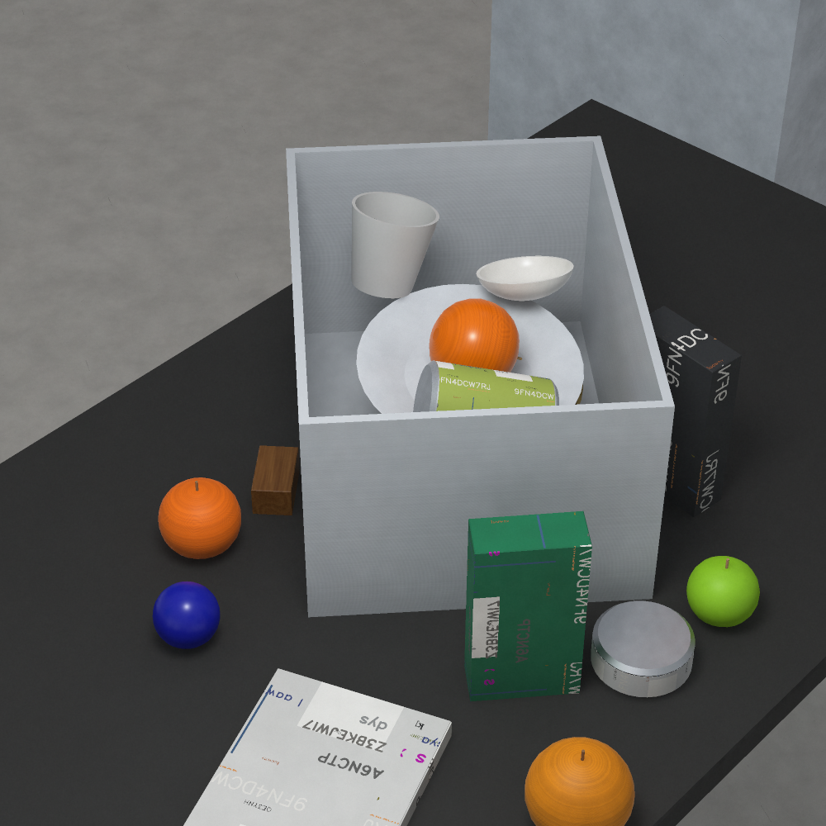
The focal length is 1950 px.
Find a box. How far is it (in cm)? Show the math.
Location: (526, 605)
Edges: (466, 604), (586, 607)
Apparent size = sqrt((586 - 466)**2 + (607 - 604)**2) = 120 px
Physical size ~ 9.6 cm
Distance = focal length * physical size / apparent size = 1950 * 9.6 / 120 = 156.0 cm
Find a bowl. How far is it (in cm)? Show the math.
Location: (525, 277)
Edges: (477, 278), (569, 278)
Apparent size = 569 - 477 = 92 px
Physical size ~ 8.4 cm
Distance = focal length * physical size / apparent size = 1950 * 8.4 / 92 = 178.0 cm
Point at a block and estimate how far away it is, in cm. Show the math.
Location: (275, 480)
Edges: (269, 514), (280, 447)
Apparent size = sqrt((280 - 269)**2 + (514 - 447)**2) = 68 px
Physical size ~ 6.6 cm
Distance = focal length * physical size / apparent size = 1950 * 6.6 / 68 = 189.3 cm
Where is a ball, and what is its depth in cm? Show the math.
Location: (186, 614)
Edges: (153, 615), (220, 615)
Apparent size = 220 - 153 = 67 px
Physical size ~ 5.6 cm
Distance = focal length * physical size / apparent size = 1950 * 5.6 / 67 = 163.0 cm
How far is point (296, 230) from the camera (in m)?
1.739
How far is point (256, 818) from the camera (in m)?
1.494
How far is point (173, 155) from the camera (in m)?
3.557
